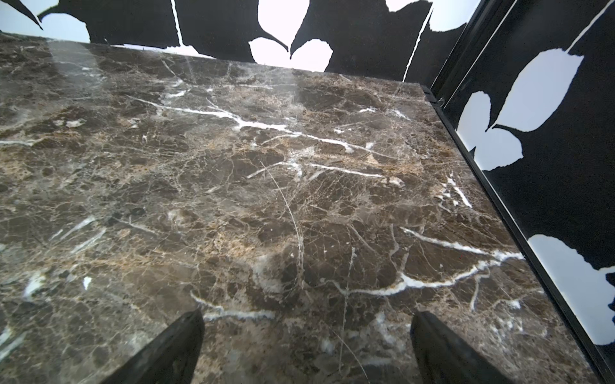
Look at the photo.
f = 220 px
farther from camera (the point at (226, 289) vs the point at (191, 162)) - the point at (191, 162)
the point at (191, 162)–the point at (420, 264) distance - 230 millimetres
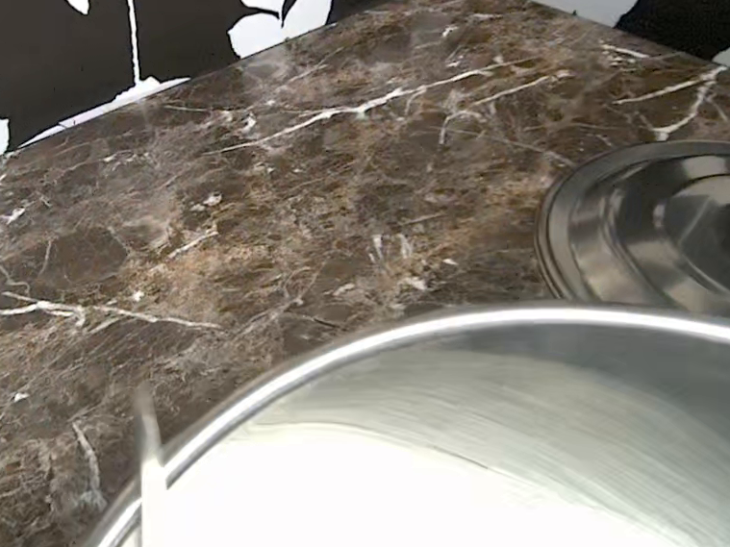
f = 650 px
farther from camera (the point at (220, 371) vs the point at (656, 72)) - the point at (656, 72)
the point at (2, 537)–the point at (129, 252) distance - 204 millimetres
